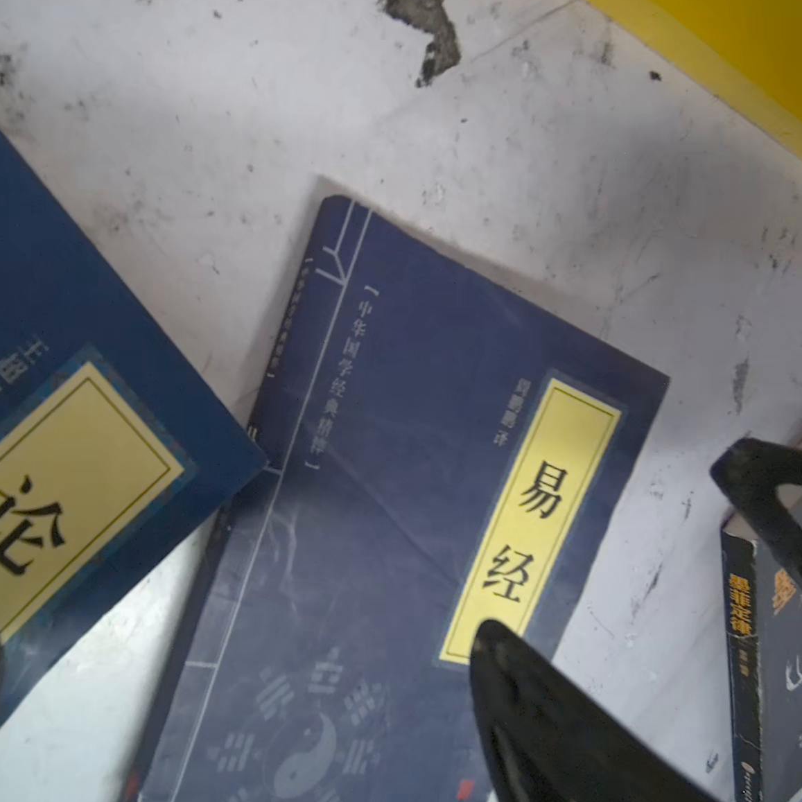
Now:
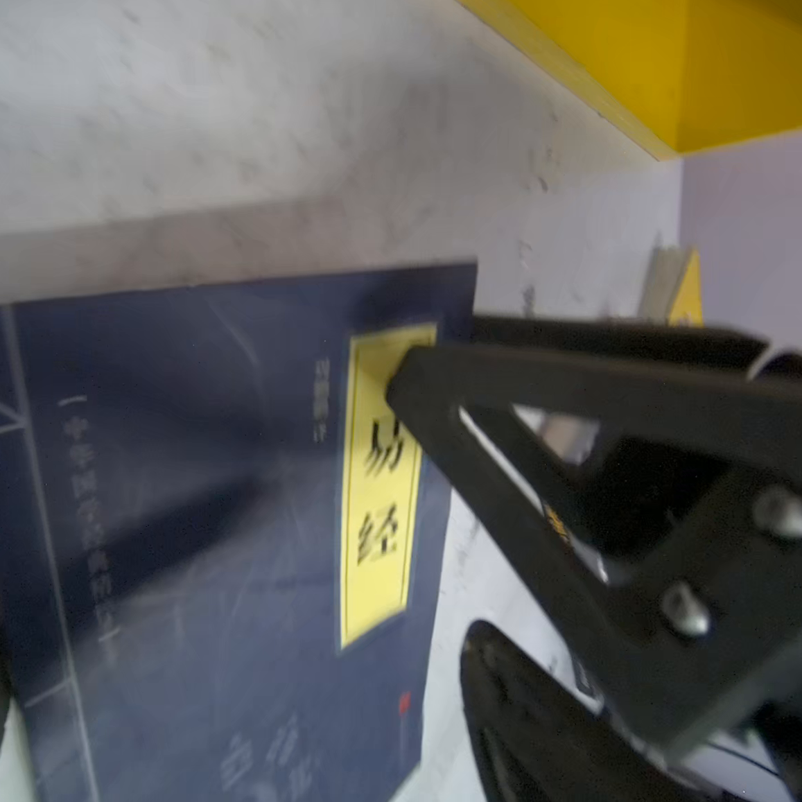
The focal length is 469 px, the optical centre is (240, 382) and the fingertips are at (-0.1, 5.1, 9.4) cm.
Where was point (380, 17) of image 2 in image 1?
[639, 109]
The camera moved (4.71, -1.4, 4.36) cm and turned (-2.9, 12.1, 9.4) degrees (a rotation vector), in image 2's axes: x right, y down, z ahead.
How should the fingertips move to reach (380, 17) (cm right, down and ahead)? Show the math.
In image 1: (639, 109)
Lens distortion: small
With the camera's turn undone = (639, 109) rotated by (2.9, -12.1, -9.4) degrees = (458, 66)
Disparity in x = 458 - 380 = 78 px
Pixels from centre = 458 - 240 = 218 px
Depth = (focal length * move right - pixels from centre * move ahead) / disparity = (469 * 4.71 - 218 * 4.36) / 78 = (2208.99 - 950.48) / 78 = 1258.51 / 78 = 16.1 cm
Right of the camera: about 4.9 cm
Down from the camera: about -11.7 cm
From the fingertips = (right, down, depth) - fingertips = (4.9, -11.7, 16.1) - (-0.1, 5.1, 9.4) = (5.0, -16.8, 6.7) cm
If I closed now, would that point be between the fingertips? no
